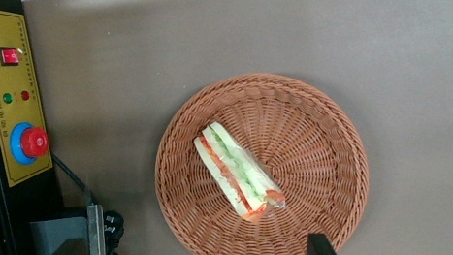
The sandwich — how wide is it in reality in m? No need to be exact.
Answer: 0.06
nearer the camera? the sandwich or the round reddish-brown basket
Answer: sandwich
